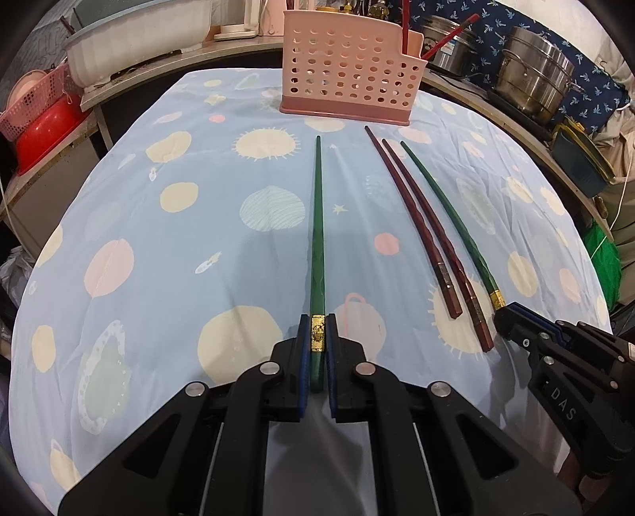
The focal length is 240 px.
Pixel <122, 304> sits 11.4 cm from the camera.
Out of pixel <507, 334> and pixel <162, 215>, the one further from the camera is pixel <162, 215>.
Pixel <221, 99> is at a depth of 29.3 cm.
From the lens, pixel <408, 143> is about 26.3 cm away.
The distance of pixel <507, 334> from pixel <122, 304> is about 25.7 cm.
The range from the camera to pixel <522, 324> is 11.4 cm.
